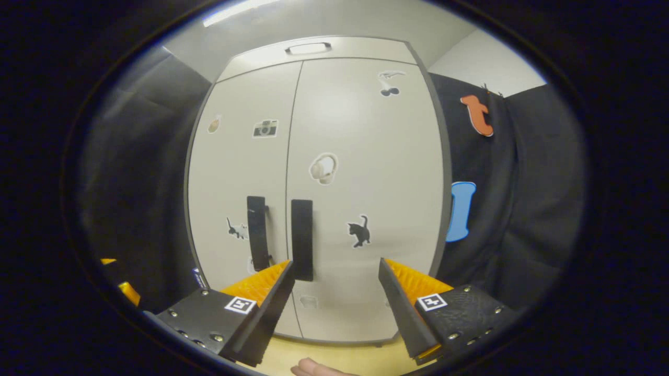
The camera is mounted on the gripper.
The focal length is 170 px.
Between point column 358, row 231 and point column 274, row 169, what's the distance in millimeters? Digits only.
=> 178
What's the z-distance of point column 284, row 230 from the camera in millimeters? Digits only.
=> 265
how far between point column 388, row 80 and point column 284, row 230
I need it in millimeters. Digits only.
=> 370
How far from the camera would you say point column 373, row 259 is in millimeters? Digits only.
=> 255
